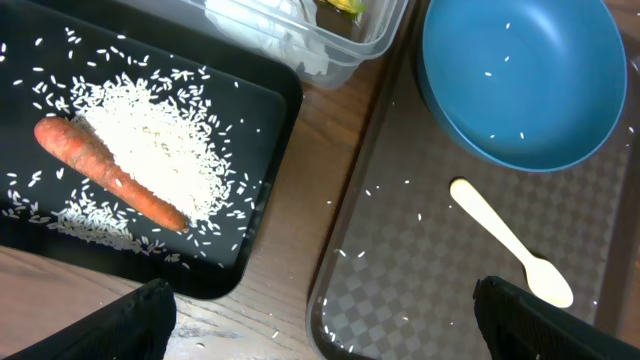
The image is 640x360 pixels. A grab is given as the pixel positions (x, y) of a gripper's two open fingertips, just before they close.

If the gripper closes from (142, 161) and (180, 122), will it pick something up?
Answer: No

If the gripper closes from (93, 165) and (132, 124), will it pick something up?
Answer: No

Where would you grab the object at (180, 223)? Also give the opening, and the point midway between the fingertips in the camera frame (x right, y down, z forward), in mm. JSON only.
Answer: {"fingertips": [[86, 191], [127, 145]], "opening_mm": 47, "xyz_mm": [-171, -10, 256]}

